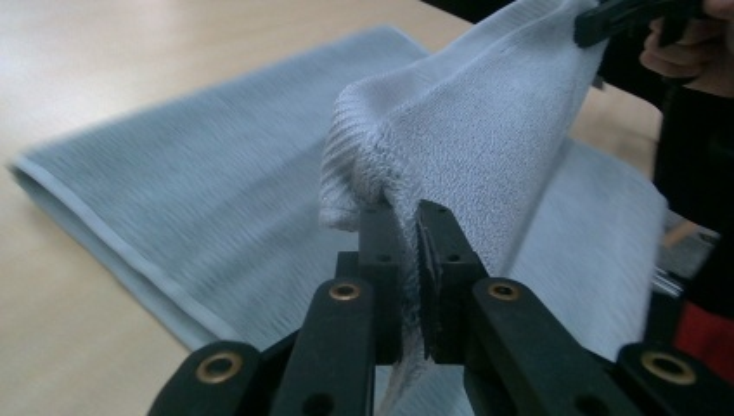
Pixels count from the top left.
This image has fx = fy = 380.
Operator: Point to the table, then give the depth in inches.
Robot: (130, 70), 11.8 in
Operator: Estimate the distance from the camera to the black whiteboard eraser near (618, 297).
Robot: Not found.
